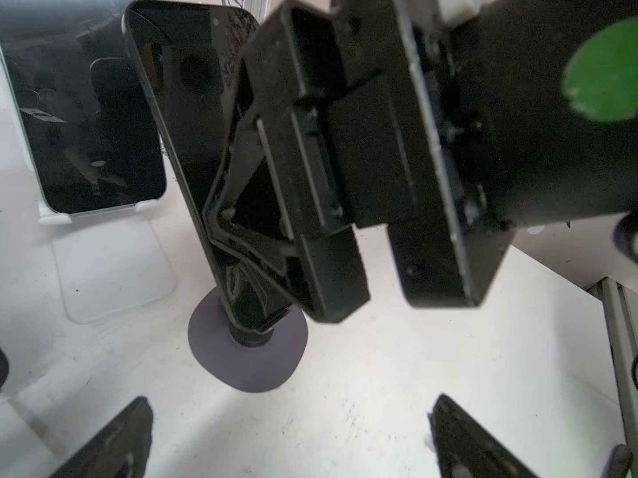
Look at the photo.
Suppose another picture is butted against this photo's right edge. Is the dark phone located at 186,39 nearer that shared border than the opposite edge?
No.

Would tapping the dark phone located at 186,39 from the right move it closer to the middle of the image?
No.

